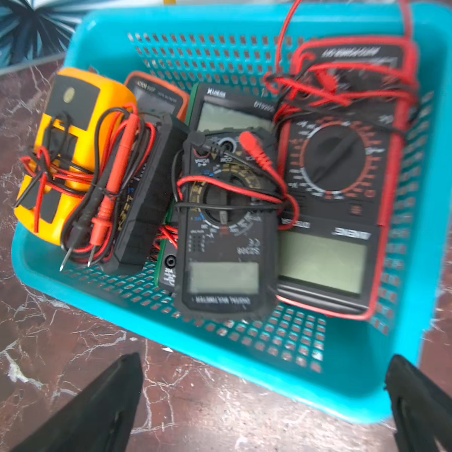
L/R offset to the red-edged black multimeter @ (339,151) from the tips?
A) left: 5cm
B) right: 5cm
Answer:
B)
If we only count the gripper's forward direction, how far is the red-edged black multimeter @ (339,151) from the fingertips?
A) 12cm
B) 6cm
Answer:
A)
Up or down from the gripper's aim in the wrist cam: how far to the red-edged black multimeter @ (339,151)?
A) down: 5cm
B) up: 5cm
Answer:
B)
